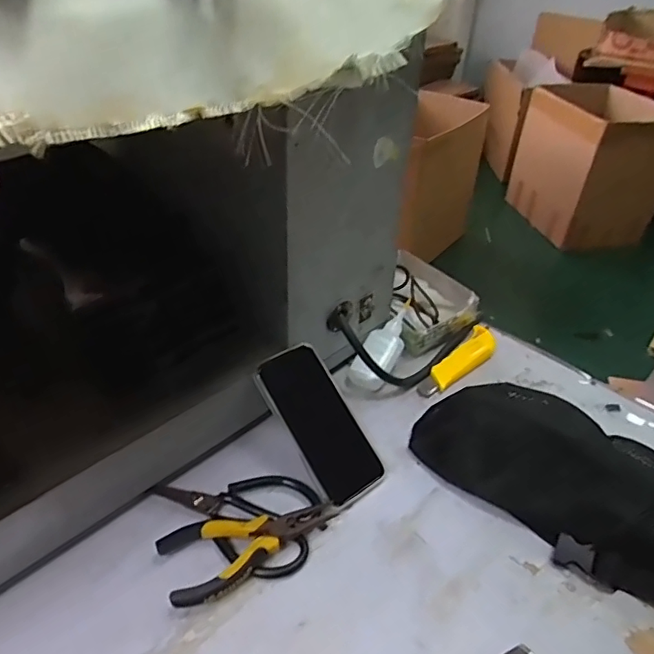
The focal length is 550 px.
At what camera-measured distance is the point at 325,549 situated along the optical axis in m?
0.51

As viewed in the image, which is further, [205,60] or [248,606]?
[248,606]

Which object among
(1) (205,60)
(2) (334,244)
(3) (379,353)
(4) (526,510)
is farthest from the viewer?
(3) (379,353)

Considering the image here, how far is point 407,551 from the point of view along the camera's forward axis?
0.51 meters

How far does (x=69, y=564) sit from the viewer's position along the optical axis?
19.38 inches

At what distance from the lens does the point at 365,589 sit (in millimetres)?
477

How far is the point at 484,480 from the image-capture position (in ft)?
1.82

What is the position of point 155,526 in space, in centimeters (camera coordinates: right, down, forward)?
(-16.1, 18.7, 51.4)

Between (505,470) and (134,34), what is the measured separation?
0.49 m

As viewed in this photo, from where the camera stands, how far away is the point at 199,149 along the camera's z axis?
20.12 inches

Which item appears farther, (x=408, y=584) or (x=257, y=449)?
(x=257, y=449)

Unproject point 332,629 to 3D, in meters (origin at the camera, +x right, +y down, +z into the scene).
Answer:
(0.004, 0.249, 0.451)

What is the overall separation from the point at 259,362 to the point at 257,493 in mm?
133

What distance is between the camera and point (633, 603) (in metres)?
0.48

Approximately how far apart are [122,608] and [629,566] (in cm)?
44.4

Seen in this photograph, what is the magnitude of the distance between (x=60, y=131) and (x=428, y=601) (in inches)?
17.60

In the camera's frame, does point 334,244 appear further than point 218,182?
Yes

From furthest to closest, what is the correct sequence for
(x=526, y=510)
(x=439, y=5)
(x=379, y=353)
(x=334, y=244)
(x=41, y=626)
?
(x=379, y=353), (x=334, y=244), (x=526, y=510), (x=41, y=626), (x=439, y=5)

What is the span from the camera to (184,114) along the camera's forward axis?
29.2cm

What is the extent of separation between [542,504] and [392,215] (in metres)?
0.35

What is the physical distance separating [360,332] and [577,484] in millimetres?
299

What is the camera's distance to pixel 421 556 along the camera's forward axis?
0.51 metres

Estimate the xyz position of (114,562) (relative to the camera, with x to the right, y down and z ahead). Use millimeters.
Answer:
(-190, 211, 490)
